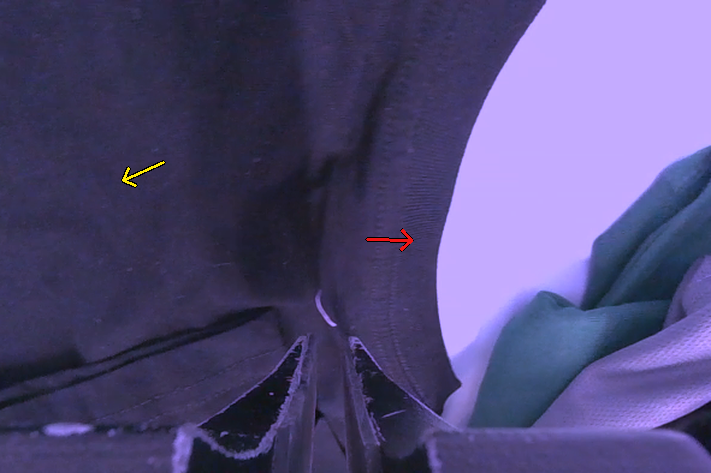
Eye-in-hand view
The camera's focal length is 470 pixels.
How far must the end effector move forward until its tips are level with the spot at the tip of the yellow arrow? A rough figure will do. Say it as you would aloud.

three centimetres

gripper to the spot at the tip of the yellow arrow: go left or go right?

left

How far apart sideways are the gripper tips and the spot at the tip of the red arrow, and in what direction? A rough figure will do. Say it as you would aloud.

right: three centimetres

